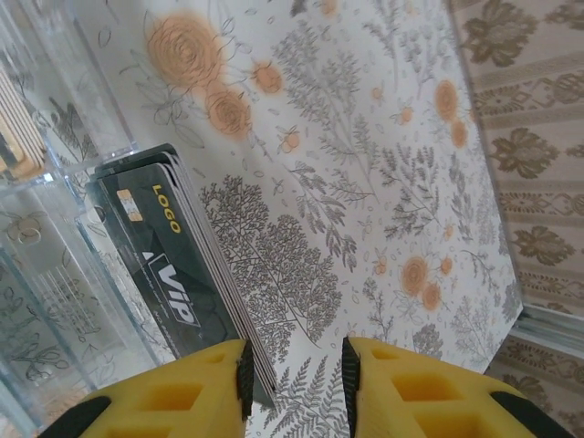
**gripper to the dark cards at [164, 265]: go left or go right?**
Left

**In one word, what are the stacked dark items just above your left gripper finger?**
Cards

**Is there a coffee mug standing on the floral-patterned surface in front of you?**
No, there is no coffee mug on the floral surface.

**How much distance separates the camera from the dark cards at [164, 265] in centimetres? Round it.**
12 cm

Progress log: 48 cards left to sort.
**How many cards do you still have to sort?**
48 cards

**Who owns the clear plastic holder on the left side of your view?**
I can't tell from the photo who owns the clear plastic holder.

